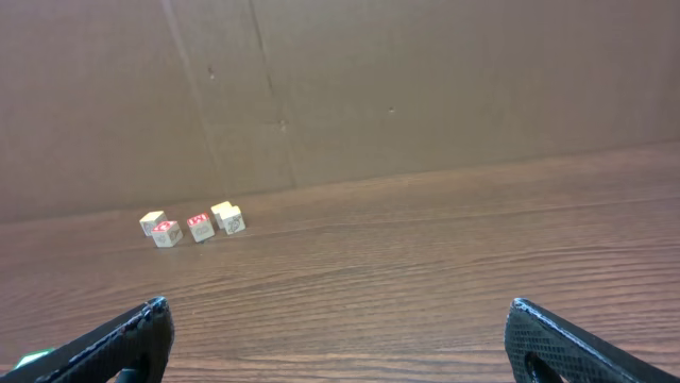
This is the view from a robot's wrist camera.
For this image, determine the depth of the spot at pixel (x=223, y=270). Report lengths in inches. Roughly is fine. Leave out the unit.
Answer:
18
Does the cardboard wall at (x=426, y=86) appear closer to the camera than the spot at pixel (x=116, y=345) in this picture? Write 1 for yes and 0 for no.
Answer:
0
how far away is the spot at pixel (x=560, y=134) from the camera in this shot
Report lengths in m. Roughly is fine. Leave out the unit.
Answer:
0.57
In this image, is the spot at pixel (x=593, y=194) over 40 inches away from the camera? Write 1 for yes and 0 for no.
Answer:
0
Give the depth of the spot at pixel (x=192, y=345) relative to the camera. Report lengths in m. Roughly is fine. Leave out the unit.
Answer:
0.35
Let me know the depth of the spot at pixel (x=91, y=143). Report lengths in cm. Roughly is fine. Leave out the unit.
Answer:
67
